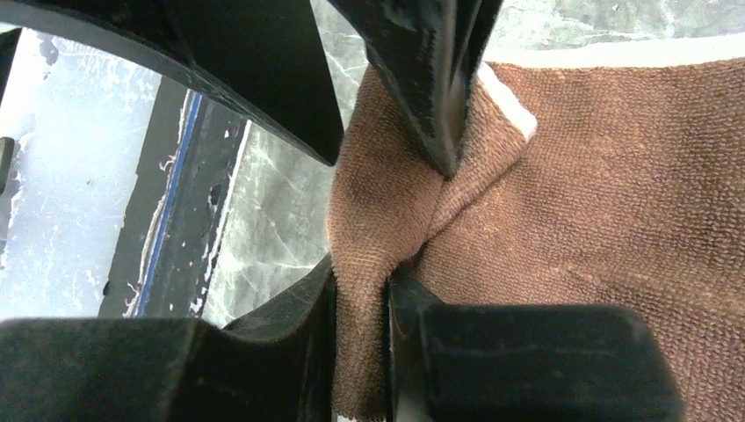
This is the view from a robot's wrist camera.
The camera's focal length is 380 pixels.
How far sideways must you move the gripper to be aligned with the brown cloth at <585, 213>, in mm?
Right 71 mm.

